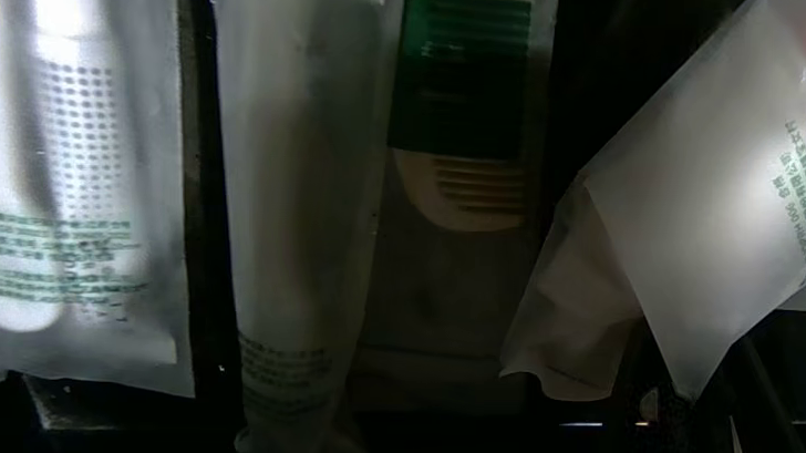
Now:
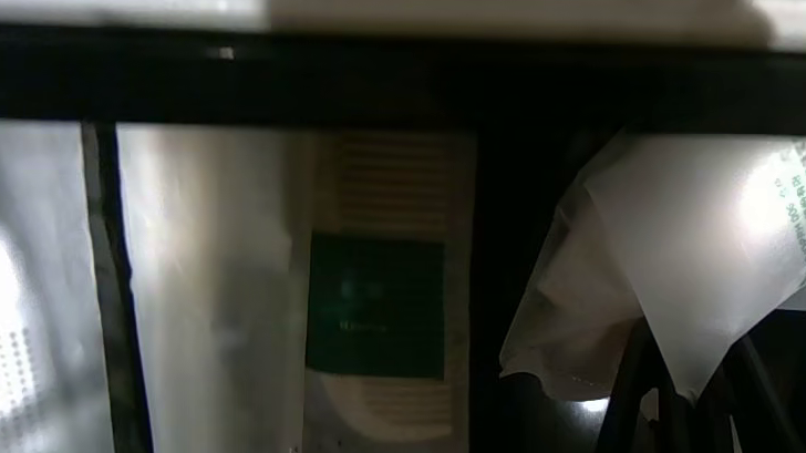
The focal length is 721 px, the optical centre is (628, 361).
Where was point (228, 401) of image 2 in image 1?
[311, 150]
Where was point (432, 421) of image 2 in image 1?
[502, 209]
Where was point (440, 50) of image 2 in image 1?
out of view
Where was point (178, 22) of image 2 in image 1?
out of view
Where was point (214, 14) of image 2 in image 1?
out of view
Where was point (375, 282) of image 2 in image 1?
[459, 44]
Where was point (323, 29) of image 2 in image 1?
out of view
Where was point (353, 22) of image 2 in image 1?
out of view
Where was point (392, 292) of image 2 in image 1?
[474, 57]
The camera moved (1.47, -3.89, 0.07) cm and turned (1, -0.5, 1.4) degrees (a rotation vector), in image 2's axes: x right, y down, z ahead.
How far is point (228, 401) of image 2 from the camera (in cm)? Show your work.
In image 1: (311, 150)
Lens distortion: small
Without the rotation = (311, 150) rotated by (-1, 0.5, -1.4) degrees = (315, 172)
Parallax in y = 172 - 401 = -229 px
Pixels from centre = 172 - 361 = -189 px
Depth = (focal length * move down - pixels from centre * move ahead) / parallax = (721 * (-3.89) - (-189) * 0.07) / (-229) = (-2804.69 - (-13.23)) / (-229) = -2791.46 / (-229) = 12.2 cm
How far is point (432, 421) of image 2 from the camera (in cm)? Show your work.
In image 1: (502, 209)
Lens distortion: small
Without the rotation = (502, 209) rotated by (-1, 0.5, -1.4) degrees = (505, 225)
Parallax in y = 225 - 421 = -196 px
Pixels from centre = 225 - 361 = -136 px
Depth = (focal length * move down - pixels from centre * move ahead) / parallax = (721 * (-3.89) - (-136) * 0.07) / (-196) = (-2804.69 - (-9.52)) / (-196) = -2795.17 / (-196) = 14.3 cm
